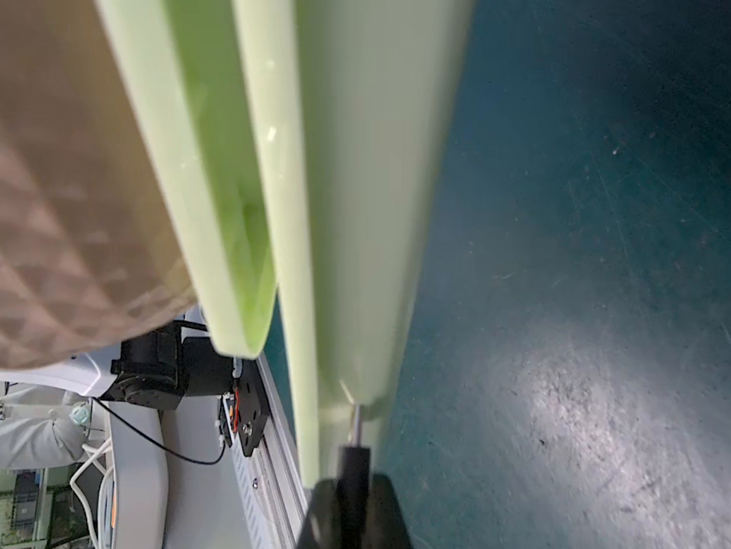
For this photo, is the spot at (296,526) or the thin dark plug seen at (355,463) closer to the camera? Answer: The thin dark plug seen at (355,463).
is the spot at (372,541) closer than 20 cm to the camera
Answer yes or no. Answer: Yes.
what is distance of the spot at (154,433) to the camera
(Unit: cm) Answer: 88.6 cm.
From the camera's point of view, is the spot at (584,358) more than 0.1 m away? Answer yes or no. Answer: Yes.
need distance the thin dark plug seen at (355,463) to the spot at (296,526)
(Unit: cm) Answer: 39.8 cm.
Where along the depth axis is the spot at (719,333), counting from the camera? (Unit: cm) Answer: 17.8 cm.
